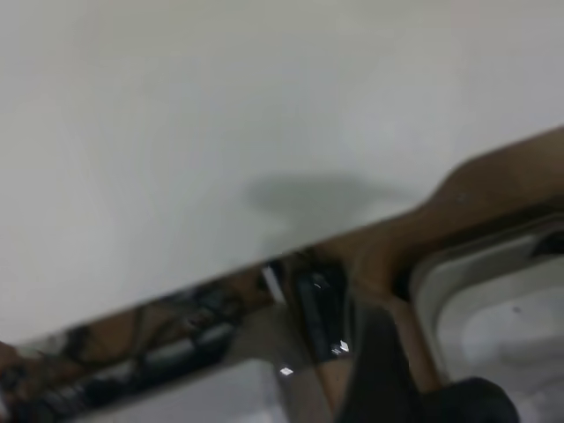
Depth to the grey-white bin located at (x=502, y=308), please. Answer in a sentence.
The grey-white bin located at (x=502, y=308) lies at roughly 1036 millimetres from the camera.
In this picture, how far from the camera is the spot at pixel (x=263, y=249)? Answer in a sentence.
From where the picture was taken, the spot at pixel (x=263, y=249) is about 478 millimetres away.
Of the two, the spot at pixel (x=274, y=278) and the spot at pixel (x=241, y=33), which is closest to the camera? Answer in a sentence.
Of the spot at pixel (x=274, y=278) and the spot at pixel (x=241, y=33), the shallower in depth is the spot at pixel (x=241, y=33).
How do the spot at pixel (x=232, y=393) and the spot at pixel (x=467, y=178) compare, which is closer to the camera? Answer in a sentence.
Between the spot at pixel (x=232, y=393) and the spot at pixel (x=467, y=178), the one that comes first in depth is the spot at pixel (x=232, y=393).
Please report the distance between the lens and the spot at pixel (x=199, y=270). Answer in a sentence.
In this image, the depth of the spot at pixel (x=199, y=270) is roughly 485 millimetres.
How far would I have to move to get from the grey-white bin located at (x=502, y=308) to the spot at pixel (x=467, y=178) in a straight line? Reply in plain English.
Straight-line distance, the grey-white bin located at (x=502, y=308) to the spot at pixel (x=467, y=178): 334 millimetres.
Checking: how far is the spot at pixel (x=450, y=138) from my camera right now? Answer in a sentence.
Seen from the camera, the spot at pixel (x=450, y=138) lies at a depth of 452 millimetres.
